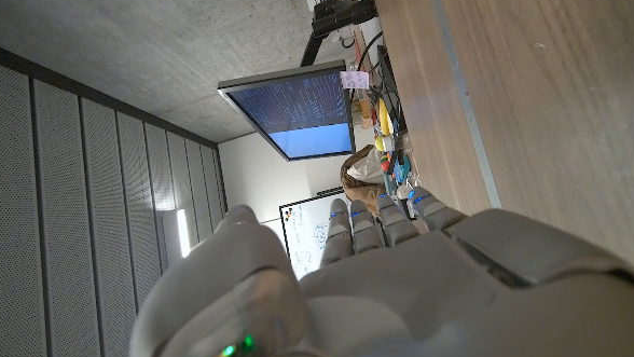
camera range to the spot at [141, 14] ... 1.19 m
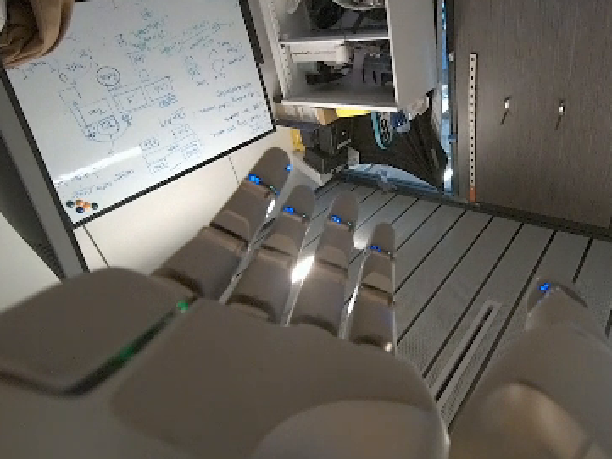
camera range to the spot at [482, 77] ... 1.81 m
